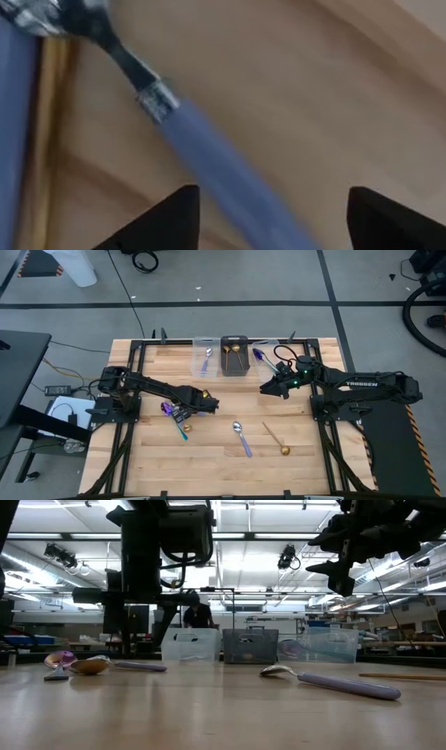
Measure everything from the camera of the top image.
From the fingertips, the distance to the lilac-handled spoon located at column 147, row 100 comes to 4.9 cm.
